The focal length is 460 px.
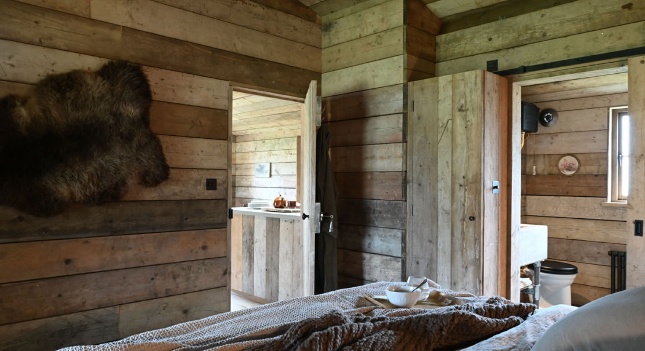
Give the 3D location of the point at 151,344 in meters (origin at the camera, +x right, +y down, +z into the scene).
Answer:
(-0.44, 0.44, 1.18)

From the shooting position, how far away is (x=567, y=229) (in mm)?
4247

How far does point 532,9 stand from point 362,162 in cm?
153

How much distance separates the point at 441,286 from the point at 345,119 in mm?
1453

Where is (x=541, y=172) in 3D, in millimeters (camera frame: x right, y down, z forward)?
(2138, -29, 4476)

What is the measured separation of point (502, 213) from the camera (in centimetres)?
299

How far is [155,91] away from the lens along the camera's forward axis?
277 centimetres

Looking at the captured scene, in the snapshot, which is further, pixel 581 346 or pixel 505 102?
pixel 505 102

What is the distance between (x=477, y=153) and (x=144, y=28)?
85.4 inches

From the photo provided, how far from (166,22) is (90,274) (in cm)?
155

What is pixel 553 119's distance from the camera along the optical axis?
14.2ft

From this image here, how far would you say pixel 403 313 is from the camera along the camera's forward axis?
1488 millimetres

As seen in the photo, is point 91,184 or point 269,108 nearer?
point 91,184

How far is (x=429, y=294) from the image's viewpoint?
5.74 feet

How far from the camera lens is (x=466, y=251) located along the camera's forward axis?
2919 millimetres

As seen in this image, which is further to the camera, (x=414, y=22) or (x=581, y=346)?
(x=414, y=22)

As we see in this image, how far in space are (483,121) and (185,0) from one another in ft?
6.64

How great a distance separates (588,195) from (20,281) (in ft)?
14.3

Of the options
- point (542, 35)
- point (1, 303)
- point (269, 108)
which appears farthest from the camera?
point (269, 108)

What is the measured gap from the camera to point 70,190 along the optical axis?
94.8 inches

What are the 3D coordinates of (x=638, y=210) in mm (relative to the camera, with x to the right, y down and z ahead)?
(1676, 188, 2423)

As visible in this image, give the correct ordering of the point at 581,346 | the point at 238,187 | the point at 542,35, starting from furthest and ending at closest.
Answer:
the point at 238,187 → the point at 542,35 → the point at 581,346

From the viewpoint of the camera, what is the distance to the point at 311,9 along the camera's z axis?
143 inches
